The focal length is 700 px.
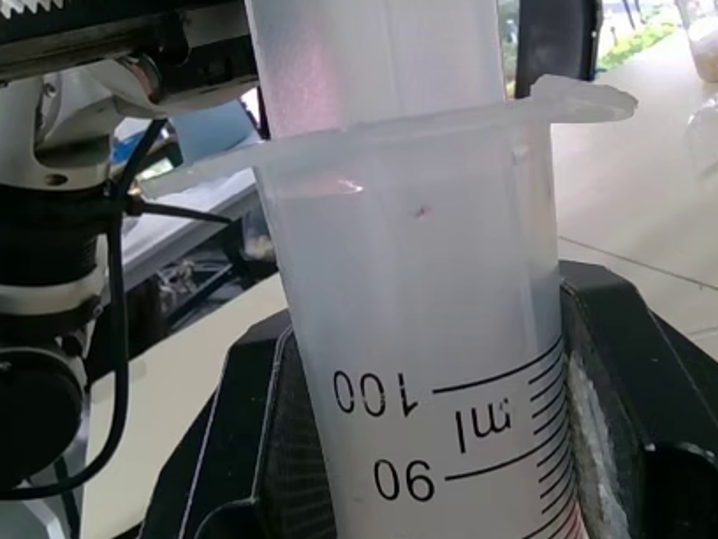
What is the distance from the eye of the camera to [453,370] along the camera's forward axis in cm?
7.3

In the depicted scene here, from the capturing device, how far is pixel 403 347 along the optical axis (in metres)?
0.07

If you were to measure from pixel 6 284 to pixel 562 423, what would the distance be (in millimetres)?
243

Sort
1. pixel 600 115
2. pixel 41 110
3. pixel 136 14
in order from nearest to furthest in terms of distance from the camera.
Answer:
pixel 600 115 → pixel 136 14 → pixel 41 110

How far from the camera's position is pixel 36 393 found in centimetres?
28.0

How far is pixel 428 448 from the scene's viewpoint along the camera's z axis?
7.5cm

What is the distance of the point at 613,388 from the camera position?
65 mm

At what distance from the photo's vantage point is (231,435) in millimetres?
68

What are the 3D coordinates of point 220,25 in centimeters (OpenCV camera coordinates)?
(-2.8, -4.9, 14.1)

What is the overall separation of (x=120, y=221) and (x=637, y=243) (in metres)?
0.31

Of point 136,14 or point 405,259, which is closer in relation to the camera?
point 405,259

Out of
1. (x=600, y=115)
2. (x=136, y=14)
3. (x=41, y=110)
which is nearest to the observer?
(x=600, y=115)

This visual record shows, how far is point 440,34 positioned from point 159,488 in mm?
53

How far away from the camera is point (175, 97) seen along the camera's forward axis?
0.14m

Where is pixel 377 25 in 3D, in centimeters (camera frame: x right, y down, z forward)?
(0.2, -2.5, 7.1)

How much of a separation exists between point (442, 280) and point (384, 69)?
0.88 inches

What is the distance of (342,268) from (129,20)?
0.09 m

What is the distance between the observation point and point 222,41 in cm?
14.2

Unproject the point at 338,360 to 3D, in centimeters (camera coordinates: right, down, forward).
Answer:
(-0.2, 1.0, 7.6)

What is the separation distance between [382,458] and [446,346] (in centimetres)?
1.5

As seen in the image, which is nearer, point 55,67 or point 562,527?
point 562,527

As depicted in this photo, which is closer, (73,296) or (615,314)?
(615,314)

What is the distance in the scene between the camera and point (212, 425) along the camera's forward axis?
7.0 centimetres
